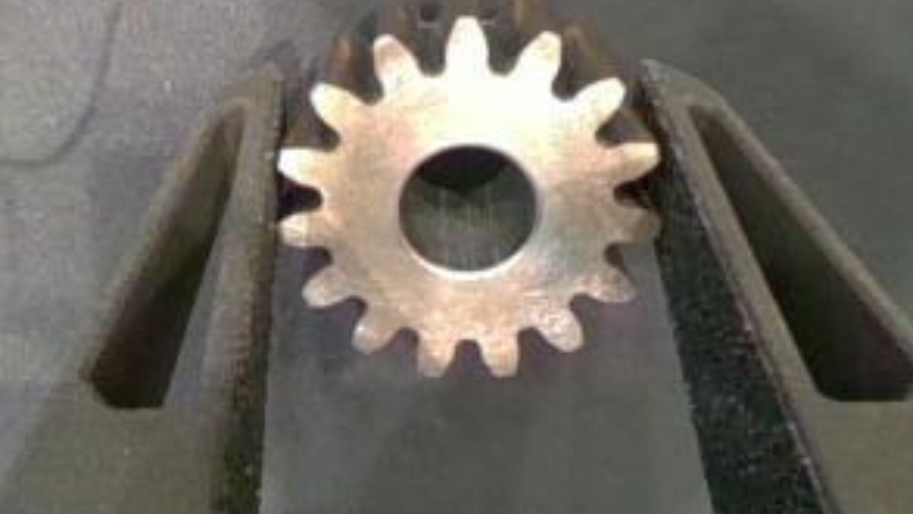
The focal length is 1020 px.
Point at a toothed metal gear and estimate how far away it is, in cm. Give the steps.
Pixel: (468, 222)
Edge pixels: (297, 183), (630, 183)
Size in pixels = 630 - 297 = 333 px
Physical size: about 3.6 cm
Depth = focal length * physical size / size in pixels = 1020 * 3.6 / 333 = 11.0 cm
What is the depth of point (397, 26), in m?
0.11
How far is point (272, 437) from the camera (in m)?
0.16
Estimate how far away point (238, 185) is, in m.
0.10
